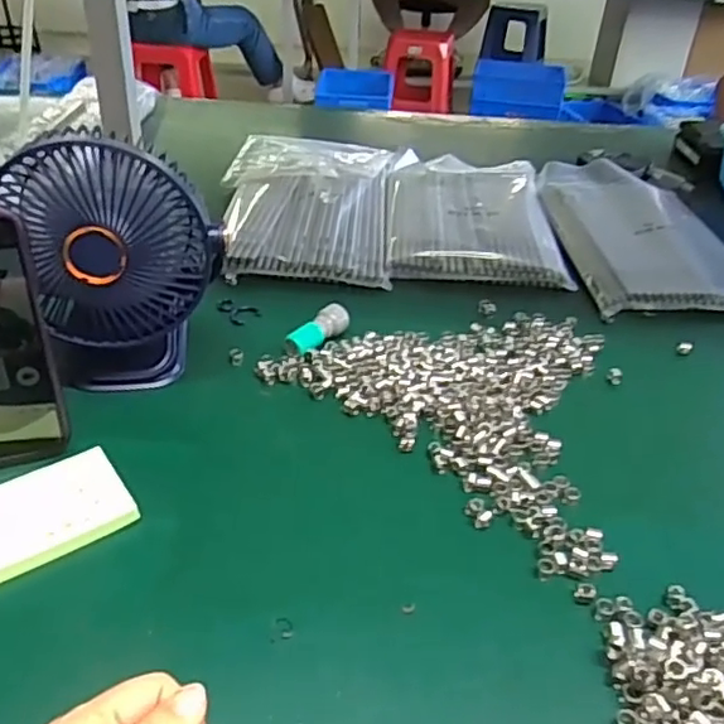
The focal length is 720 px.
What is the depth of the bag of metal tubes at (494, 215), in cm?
83.5
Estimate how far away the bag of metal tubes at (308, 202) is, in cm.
81.1
